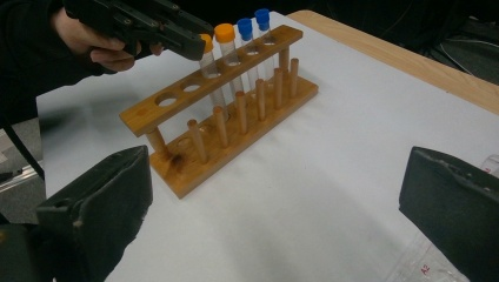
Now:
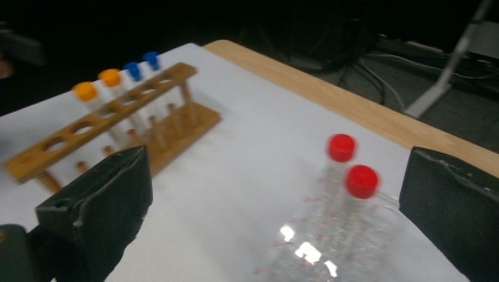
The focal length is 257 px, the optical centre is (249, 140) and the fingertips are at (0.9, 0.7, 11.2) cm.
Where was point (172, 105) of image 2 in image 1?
[272, 71]
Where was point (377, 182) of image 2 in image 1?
out of view
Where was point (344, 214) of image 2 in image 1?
out of view
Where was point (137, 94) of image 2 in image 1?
[242, 55]
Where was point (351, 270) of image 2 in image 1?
out of view
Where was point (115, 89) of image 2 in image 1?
[225, 47]
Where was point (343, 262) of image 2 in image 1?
out of view
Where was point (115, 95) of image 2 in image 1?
[224, 54]
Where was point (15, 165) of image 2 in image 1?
[132, 116]
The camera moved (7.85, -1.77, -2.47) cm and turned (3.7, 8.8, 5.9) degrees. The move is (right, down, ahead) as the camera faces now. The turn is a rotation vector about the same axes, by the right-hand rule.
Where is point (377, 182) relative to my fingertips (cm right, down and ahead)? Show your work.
In image 1: out of view, so can't triangulate
Depth by eye: about 16.0 cm
Right of the camera = (x - centre x) * depth / focal length = (377 - 249) * 16.0 / 257 = 8.0 cm
Down from the camera = (y - centre y) * depth / focal length = (182 - 140) * 16.0 / 257 = 2.6 cm
Offset = (right, down, depth) - fingertips = (8.0, 2.6, 16.0) - (0.9, 0.7, 11.2) = (7.1, 1.9, 4.8) cm
If I closed now, would that point be between the fingertips? no
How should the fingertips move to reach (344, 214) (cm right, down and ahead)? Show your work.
In image 1: out of view, so can't triangulate
Depth by eye: about 20.9 cm
Right of the camera = (x - centre x) * depth / focal length = (344 - 249) * 20.9 / 257 = 7.7 cm
Down from the camera = (y - centre y) * depth / focal length = (214 - 140) * 20.9 / 257 = 6.0 cm
Offset = (right, down, depth) - fingertips = (7.7, 6.0, 20.9) - (0.9, 0.7, 11.2) = (6.8, 5.3, 9.7) cm
If I closed now, would that point be between the fingertips? no
